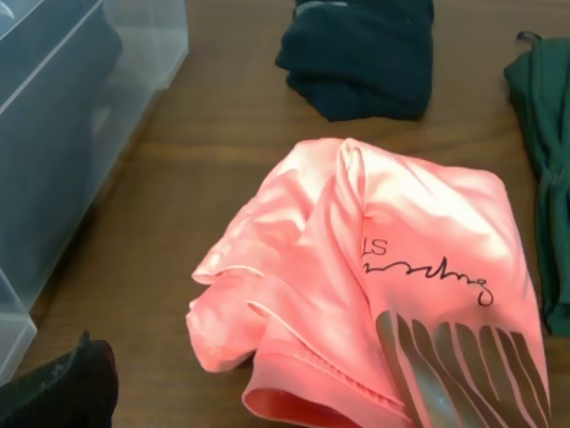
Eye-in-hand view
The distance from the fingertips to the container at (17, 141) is 188 mm.
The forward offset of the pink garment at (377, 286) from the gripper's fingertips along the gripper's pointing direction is 69 mm.
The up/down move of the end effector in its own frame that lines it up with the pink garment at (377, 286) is 22 mm down.
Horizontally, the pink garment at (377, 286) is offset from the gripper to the right.
